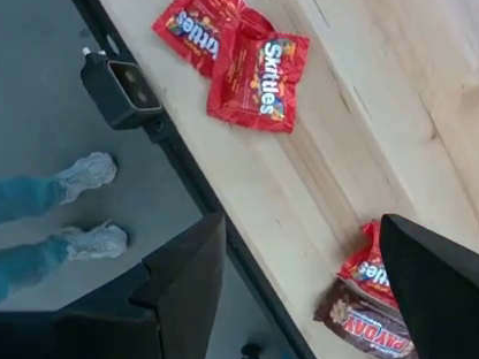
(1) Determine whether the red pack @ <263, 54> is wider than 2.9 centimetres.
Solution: yes
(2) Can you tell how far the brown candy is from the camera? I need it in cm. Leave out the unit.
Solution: 30.6
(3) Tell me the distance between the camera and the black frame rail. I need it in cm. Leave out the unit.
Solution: 32.0
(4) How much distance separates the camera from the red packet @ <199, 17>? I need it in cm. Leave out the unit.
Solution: 29.5
